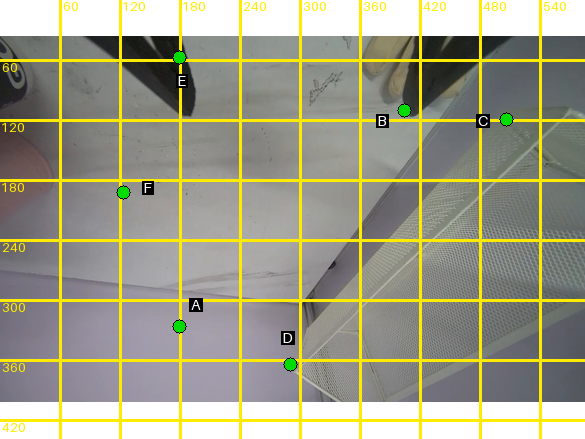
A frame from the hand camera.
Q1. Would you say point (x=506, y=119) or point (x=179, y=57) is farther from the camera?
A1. point (x=506, y=119)

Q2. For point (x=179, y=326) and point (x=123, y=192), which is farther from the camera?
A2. point (x=179, y=326)

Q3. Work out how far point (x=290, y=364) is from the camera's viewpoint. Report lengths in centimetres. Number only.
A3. 45.1

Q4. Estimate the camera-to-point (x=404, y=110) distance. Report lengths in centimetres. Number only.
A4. 28.2

